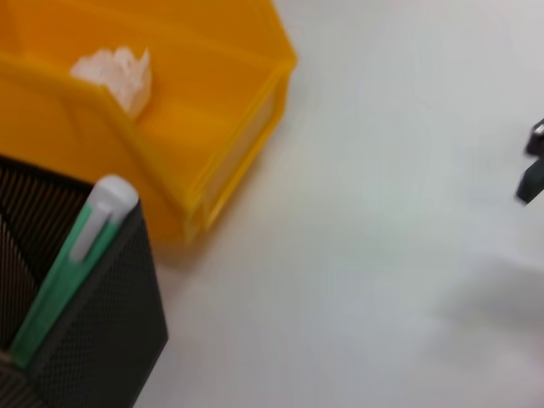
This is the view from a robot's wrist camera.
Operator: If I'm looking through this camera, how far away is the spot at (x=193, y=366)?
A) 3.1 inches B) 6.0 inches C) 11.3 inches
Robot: C
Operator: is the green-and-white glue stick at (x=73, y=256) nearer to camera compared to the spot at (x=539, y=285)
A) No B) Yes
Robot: B
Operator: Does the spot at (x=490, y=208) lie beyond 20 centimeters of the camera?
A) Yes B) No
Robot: A
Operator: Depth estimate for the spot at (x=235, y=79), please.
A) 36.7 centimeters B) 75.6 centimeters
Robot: A
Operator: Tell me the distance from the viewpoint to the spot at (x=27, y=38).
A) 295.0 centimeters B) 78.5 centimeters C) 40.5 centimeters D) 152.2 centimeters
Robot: C
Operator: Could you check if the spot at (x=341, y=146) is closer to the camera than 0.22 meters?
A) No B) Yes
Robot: A
